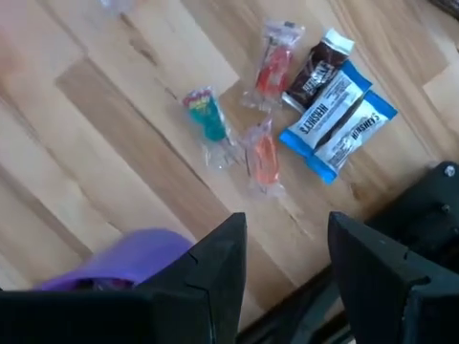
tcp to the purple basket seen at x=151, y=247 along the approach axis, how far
~12.0 cm
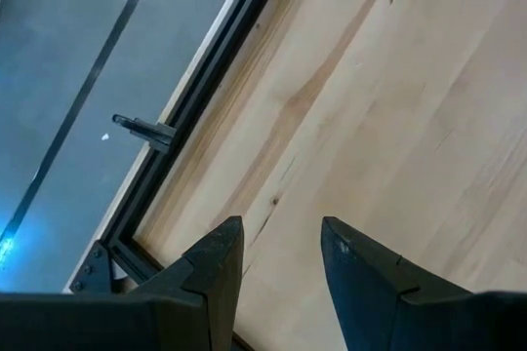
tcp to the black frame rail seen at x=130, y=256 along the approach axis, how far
~16.2 cm
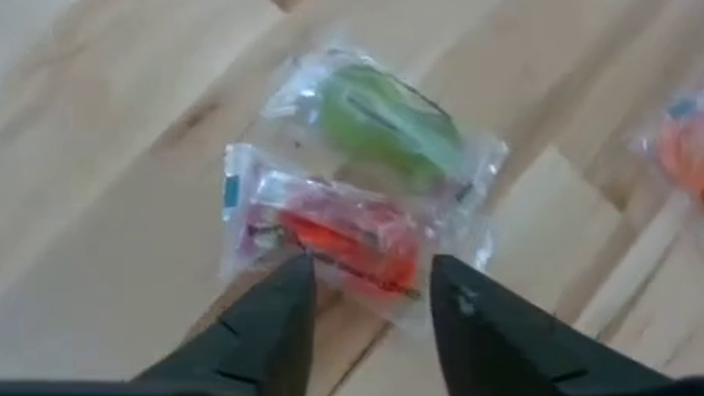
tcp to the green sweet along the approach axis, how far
~5.7 cm
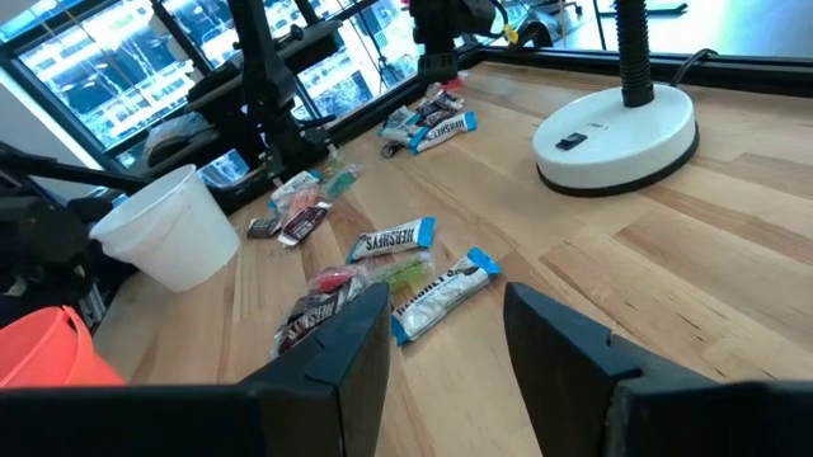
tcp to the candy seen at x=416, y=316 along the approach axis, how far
~15.5 cm
